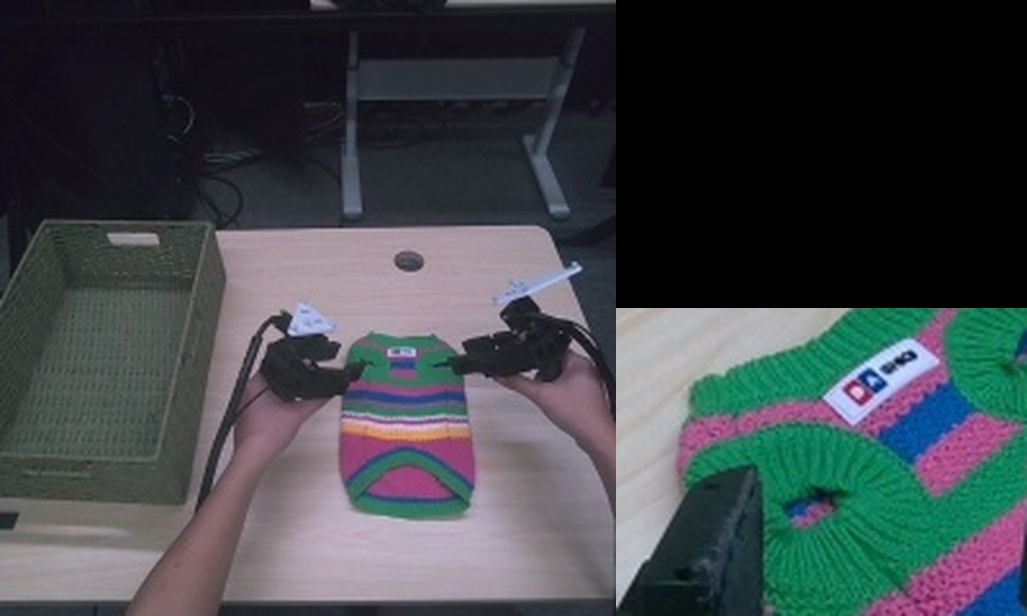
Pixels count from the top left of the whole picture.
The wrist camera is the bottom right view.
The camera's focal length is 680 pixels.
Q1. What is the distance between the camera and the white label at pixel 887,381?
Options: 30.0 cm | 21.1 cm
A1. 21.1 cm

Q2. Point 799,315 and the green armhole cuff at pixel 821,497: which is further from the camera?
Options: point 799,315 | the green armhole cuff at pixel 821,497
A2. point 799,315

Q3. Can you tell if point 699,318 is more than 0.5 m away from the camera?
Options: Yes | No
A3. No

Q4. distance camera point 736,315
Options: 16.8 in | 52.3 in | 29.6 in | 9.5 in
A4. 9.5 in

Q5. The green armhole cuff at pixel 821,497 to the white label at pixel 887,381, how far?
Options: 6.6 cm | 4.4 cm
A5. 4.4 cm

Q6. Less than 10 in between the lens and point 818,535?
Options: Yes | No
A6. Yes

